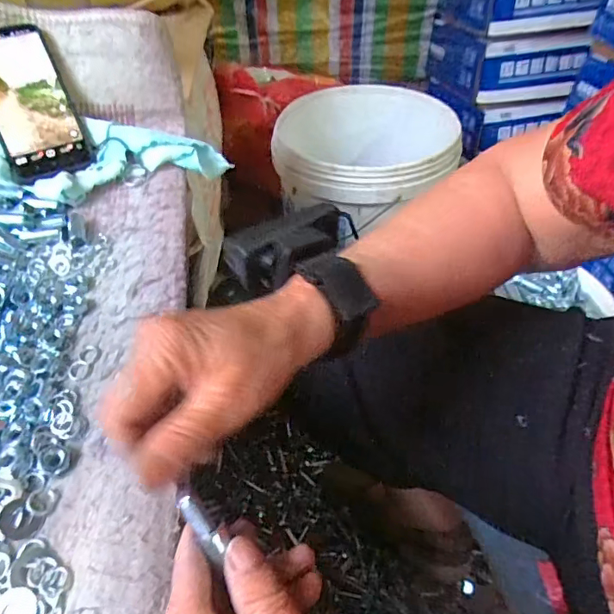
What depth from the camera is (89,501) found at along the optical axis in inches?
9.88

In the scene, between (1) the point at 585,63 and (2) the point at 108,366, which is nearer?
(2) the point at 108,366

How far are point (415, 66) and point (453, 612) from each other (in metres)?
1.172

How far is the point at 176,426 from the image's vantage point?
196 millimetres

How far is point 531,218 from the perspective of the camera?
0.298 meters

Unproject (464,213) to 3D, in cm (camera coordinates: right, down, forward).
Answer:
(9.3, -5.6, 29.6)

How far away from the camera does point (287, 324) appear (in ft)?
0.785

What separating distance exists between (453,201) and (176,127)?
0.342m

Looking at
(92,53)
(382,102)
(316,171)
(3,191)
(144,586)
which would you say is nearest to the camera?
(144,586)

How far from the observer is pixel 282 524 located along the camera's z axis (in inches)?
26.13

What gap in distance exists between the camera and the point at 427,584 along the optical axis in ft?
2.000

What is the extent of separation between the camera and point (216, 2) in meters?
1.094

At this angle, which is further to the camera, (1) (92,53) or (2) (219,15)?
(2) (219,15)

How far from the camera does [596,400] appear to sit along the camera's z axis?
0.376 m

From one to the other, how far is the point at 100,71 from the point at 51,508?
0.429 meters

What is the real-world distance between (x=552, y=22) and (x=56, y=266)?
3.159 ft

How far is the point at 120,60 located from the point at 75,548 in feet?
1.506

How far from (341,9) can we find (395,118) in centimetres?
50.3

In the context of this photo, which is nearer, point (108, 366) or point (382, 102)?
point (108, 366)

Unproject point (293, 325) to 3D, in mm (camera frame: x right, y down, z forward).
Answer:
(-7, 9, 241)

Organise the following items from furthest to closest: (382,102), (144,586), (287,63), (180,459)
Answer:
(287,63) > (382,102) > (144,586) > (180,459)

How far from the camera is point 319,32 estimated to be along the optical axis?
1227 millimetres

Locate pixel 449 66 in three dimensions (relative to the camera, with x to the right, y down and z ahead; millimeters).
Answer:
(336, -568, 1185)
